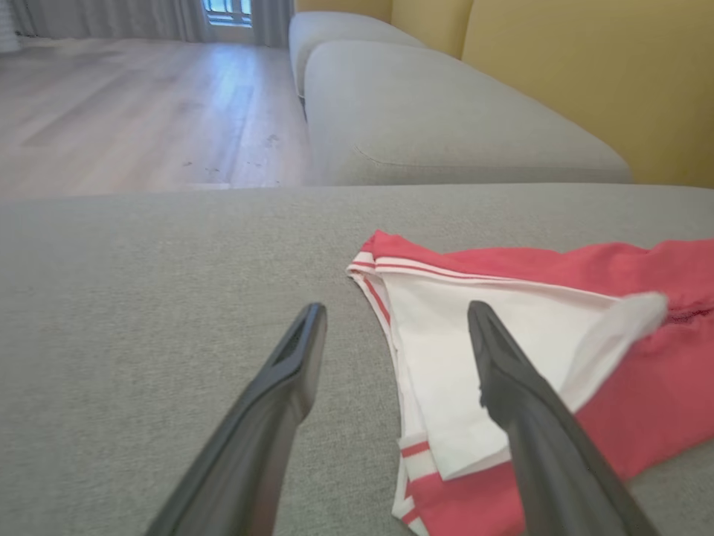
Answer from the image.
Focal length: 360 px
**Please estimate how far point (15, 371) lies from point (175, 80).
A: 2289 millimetres B: 1365 millimetres**
A: 2289 millimetres

**When you look at this photo, can you tell me which of the two, point (34, 329) or point (165, 71), is positioned farther away from the camera that took it?
A: point (34, 329) B: point (165, 71)**
B: point (165, 71)

**I need the actual distance from point (56, 168) to point (34, 329), not the on-screen one.
A: 1266 millimetres B: 639 millimetres C: 322 millimetres D: 162 millimetres**
A: 1266 millimetres

**Tell me the distance from the viewpoint to point (175, 80).
A: 2060 millimetres B: 2995 millimetres**
A: 2060 millimetres

**How far from the camera would you say point (15, 371) is?
A: 49 millimetres B: 190 millimetres C: 96 millimetres D: 374 millimetres**
B: 190 millimetres

**Which is nearer in depth, point (362, 36) or point (56, 168)?
A: point (56, 168) B: point (362, 36)**
A: point (56, 168)

